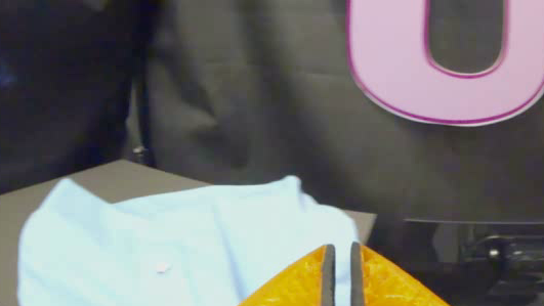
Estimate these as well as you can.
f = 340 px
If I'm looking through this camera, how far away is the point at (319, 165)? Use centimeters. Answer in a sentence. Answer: From the viewpoint of this photo, the point at (319, 165) is 49.9 centimeters away.
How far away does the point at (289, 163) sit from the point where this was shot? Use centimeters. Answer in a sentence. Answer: In camera coordinates, the point at (289, 163) has a depth of 52.2 centimeters.
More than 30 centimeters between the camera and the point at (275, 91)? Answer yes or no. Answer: Yes
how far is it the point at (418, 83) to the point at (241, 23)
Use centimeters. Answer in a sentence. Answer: From the point at (418, 83) to the point at (241, 23) it is 28.1 centimeters.
